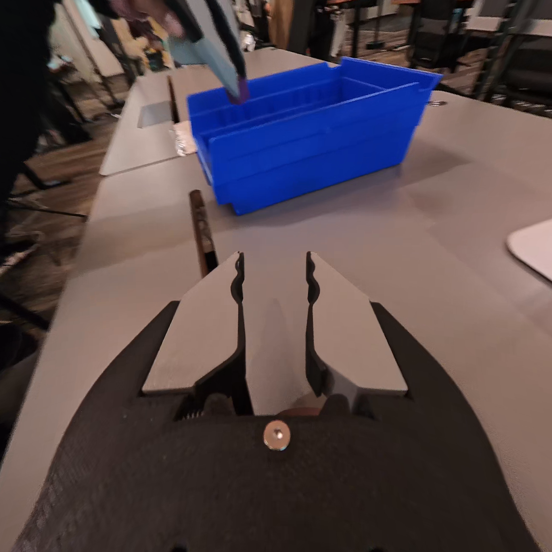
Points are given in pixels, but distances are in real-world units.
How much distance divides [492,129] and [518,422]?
18.10 inches

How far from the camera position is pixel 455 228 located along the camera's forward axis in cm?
25.2

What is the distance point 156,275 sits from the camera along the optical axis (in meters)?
0.264

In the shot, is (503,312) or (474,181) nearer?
(503,312)

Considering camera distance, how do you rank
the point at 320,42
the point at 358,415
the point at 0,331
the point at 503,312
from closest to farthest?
the point at 358,415 < the point at 503,312 < the point at 0,331 < the point at 320,42

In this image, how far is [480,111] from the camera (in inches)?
16.98

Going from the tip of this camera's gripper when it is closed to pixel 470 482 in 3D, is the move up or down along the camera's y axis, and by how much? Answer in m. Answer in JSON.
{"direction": "down", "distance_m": 0.056}

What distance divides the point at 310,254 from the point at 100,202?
42.5 centimetres

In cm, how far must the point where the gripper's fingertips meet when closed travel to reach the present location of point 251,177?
16.2

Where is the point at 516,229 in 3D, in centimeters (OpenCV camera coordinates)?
(24.8, -4.8, 24.0)

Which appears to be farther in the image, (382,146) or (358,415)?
(382,146)

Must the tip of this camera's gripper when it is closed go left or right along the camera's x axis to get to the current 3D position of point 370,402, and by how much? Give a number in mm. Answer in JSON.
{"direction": "right", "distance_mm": 25}

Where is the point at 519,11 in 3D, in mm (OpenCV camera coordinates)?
(491, -532, 466)

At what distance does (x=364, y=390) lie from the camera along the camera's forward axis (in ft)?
0.205

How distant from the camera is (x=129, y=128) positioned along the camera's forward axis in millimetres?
646

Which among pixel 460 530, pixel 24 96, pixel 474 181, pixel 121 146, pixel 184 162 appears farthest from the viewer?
pixel 121 146

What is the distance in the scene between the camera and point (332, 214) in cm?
29.3

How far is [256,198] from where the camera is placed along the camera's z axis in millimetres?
301

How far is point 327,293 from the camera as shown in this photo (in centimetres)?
9.8

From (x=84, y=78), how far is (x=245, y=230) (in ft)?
22.290

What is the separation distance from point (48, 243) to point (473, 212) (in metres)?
2.370

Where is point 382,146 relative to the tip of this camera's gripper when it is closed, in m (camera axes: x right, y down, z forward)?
(0.144, -0.159, 0.159)

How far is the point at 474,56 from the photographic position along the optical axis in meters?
2.734

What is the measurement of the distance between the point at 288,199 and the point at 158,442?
12.22 inches

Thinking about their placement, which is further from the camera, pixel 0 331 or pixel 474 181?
pixel 0 331

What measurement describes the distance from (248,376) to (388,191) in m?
0.287

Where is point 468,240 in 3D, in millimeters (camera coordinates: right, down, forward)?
(199, -37, 239)
